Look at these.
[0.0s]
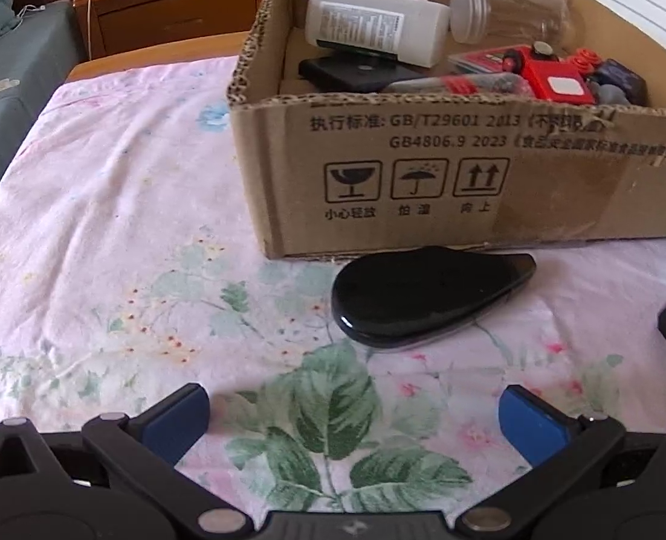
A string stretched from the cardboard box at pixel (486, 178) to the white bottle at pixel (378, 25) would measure 14 cm.
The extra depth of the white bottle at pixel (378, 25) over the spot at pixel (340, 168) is 9 cm.
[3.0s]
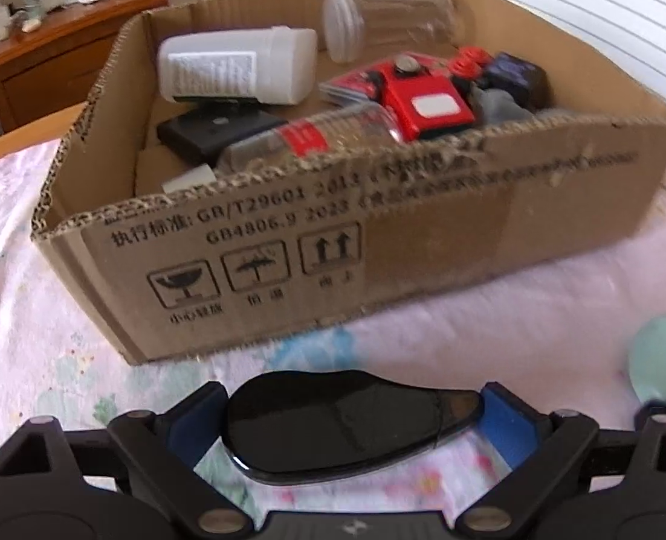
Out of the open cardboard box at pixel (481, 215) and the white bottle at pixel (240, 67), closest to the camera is the open cardboard box.
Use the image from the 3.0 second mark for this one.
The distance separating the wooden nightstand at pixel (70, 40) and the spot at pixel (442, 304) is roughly 99 cm.
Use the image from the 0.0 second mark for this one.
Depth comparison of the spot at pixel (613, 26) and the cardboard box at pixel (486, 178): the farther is the spot at pixel (613, 26).
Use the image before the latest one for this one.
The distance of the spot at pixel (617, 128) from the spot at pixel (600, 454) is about 13 cm.
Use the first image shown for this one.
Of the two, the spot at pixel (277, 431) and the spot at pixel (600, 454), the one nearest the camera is the spot at pixel (600, 454).
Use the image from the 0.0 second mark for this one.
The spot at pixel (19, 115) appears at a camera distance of 53 cm.
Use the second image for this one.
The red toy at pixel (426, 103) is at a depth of 17 cm.
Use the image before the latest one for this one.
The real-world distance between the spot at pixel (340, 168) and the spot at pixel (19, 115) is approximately 64 cm.
